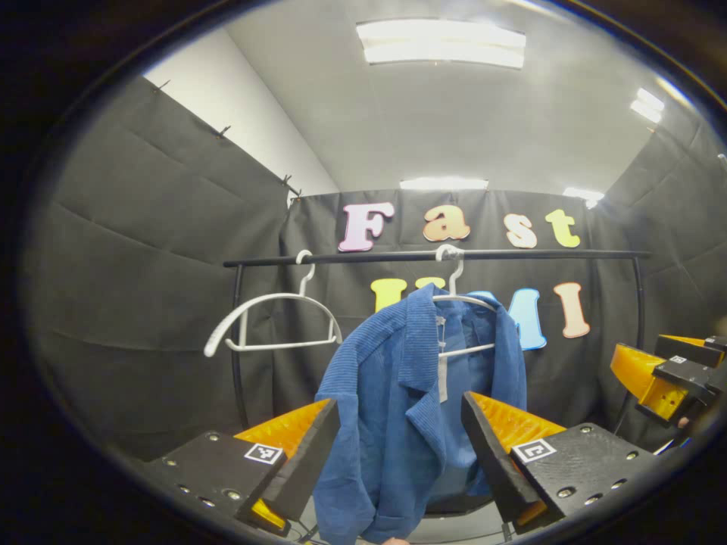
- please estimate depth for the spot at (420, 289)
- About 13.0 inches.
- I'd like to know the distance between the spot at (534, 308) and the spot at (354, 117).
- About 90.7 inches apart.
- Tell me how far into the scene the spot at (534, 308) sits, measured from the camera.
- Roughly 32.5 inches.
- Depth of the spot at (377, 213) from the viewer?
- 51.8 inches, roughly.
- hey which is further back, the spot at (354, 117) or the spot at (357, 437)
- The spot at (354, 117), it's more distant.
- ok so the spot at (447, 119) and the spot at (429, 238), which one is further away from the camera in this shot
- Probably the spot at (447, 119).
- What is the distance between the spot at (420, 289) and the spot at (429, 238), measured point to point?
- Just about 36.1 inches.
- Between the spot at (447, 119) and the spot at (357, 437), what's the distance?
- Roughly 97.2 inches.
